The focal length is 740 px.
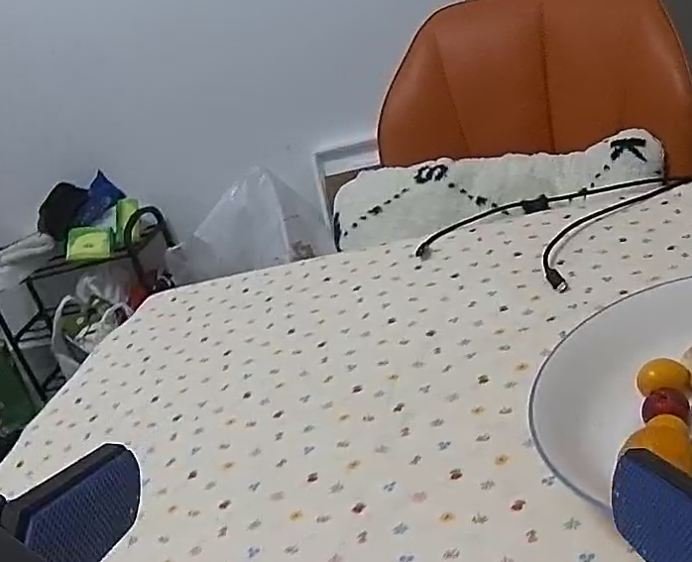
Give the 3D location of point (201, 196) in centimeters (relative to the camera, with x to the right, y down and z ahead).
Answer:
(-41.9, -24.4, 211.7)

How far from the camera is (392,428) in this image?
1.481 feet

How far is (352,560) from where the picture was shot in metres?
0.36

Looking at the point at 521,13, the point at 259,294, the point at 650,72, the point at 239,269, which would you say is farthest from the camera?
the point at 239,269

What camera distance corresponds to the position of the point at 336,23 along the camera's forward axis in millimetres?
1813

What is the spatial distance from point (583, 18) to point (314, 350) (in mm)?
649

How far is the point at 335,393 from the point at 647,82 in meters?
0.61

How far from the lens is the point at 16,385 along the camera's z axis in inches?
87.78

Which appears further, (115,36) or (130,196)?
(130,196)

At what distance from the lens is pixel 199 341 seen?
0.65 meters

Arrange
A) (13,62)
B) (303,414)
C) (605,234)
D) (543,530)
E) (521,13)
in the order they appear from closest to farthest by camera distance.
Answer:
(543,530)
(303,414)
(605,234)
(521,13)
(13,62)

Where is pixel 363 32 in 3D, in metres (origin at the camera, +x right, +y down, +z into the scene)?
(0.041, -0.631, 1.810)

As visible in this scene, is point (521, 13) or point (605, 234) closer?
point (605, 234)

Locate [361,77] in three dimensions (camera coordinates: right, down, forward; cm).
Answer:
(3.8, -52.4, 186.7)

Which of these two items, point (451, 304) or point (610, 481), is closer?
point (610, 481)

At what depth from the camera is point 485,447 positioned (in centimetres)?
40.6

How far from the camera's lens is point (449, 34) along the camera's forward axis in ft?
3.44

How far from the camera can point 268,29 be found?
1.85 m

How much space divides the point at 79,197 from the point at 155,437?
1696mm

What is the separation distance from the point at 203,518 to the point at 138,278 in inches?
67.31

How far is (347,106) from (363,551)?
165.7 cm

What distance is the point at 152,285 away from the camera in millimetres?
2055

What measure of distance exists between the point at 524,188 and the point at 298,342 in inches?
18.35
